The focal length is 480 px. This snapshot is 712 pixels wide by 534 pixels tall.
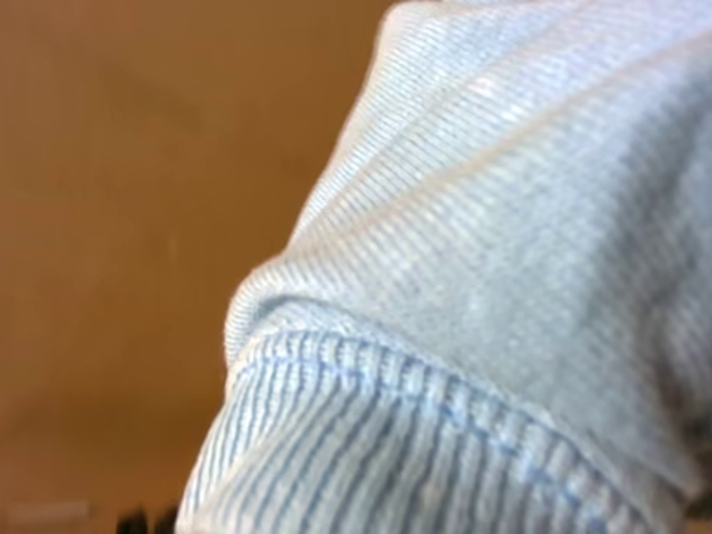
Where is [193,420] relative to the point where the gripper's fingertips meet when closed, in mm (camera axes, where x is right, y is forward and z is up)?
(-200, 503, -160)

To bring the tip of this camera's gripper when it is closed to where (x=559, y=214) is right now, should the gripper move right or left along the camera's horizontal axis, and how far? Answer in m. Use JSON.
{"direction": "right", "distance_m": 0.029}

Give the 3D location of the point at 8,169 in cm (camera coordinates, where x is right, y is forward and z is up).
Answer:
(-19.5, 25.5, 5.4)

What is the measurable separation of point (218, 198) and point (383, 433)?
0.958 ft

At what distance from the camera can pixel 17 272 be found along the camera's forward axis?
0.314 metres

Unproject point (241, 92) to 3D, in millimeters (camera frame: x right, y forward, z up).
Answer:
(-64, 264, 97)

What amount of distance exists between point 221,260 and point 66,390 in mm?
236

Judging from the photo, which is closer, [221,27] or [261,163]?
[221,27]

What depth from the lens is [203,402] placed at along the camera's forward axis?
563 millimetres

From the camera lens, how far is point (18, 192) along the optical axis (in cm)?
26.7

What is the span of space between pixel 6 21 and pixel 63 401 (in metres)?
0.386

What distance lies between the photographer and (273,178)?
31.9cm

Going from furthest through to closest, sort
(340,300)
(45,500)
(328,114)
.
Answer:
(45,500), (328,114), (340,300)

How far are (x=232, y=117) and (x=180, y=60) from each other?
44 millimetres

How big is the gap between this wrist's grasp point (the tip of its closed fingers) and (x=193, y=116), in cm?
22.6

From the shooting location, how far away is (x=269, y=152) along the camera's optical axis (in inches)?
11.83

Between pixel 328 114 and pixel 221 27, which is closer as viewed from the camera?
pixel 221 27

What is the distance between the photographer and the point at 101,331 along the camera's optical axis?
0.391 m

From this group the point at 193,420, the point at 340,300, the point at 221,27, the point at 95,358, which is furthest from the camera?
the point at 193,420

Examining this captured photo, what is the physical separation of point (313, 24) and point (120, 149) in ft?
0.421

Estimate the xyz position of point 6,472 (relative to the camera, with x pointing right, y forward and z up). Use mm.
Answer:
(-440, 575, -260)

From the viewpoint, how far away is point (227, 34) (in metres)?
0.237

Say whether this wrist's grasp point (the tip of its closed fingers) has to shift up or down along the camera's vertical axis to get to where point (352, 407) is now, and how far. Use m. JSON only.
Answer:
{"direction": "up", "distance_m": 0.020}

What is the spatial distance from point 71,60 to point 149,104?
0.135 feet

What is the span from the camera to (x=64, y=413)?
0.486m

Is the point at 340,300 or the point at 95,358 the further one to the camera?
the point at 95,358

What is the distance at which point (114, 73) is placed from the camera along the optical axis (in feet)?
0.767
